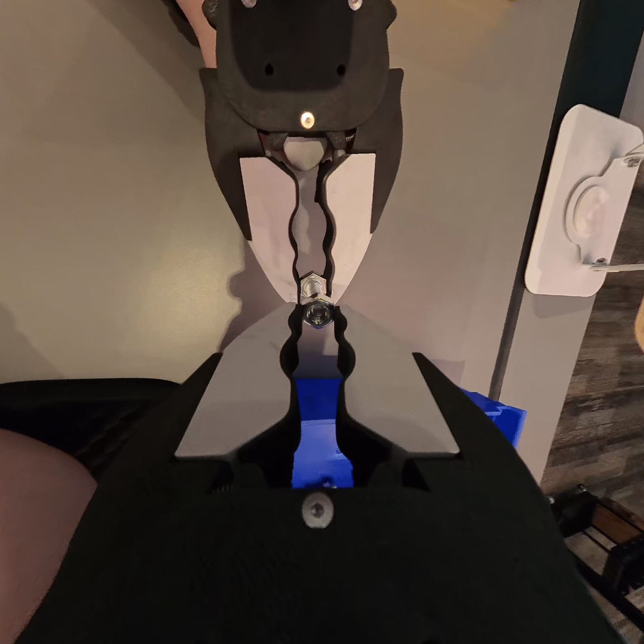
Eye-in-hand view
Determine whether point (617, 556) or point (463, 273) is closer to the camera.
point (463, 273)
Can you tell how far point (191, 54) is from the camera? Answer in m.
0.206
Determine whether point (300, 118) or point (614, 308) is closer to the camera.
point (300, 118)
Could you work out the distance between point (399, 595) and point (614, 308)? Answer in m.
2.386
